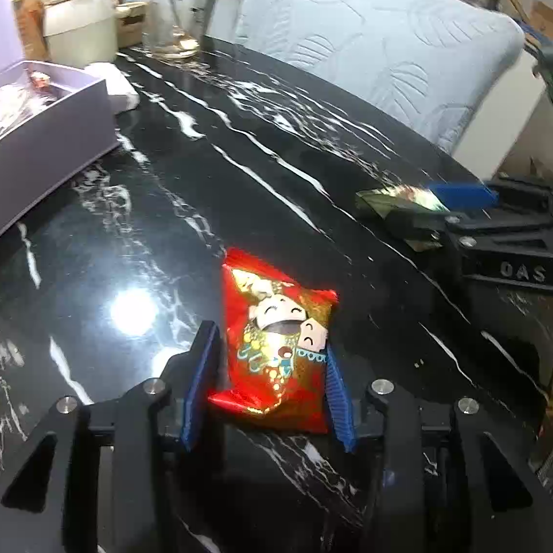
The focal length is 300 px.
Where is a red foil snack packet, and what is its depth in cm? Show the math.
Location: (275, 319)
Endpoints: (226, 335), (325, 346)
Apparent size = sqrt((325 - 226)**2 + (346 - 335)**2) = 100 px
True size ~ 3.5 cm
Depth = focal length * true size / apparent size = 300 * 3.5 / 100 = 10.5 cm
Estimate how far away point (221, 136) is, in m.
0.220
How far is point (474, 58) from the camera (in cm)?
24.2
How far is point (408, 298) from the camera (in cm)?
15.3
